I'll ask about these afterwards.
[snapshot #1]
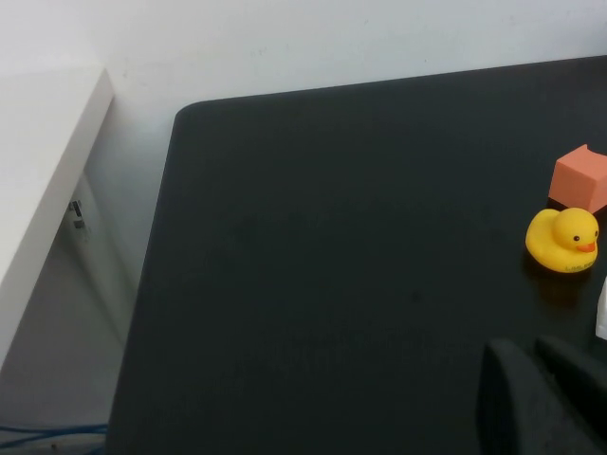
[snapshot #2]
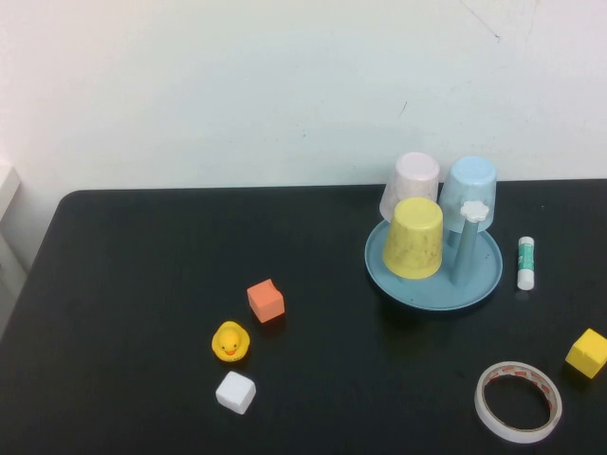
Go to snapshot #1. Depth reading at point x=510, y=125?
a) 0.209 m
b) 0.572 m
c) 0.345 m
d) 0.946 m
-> b
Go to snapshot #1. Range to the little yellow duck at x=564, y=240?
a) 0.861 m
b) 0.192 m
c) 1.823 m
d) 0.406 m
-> d
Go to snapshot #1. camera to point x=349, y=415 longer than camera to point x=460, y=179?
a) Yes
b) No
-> b
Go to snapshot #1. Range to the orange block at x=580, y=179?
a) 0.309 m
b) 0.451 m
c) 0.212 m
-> b
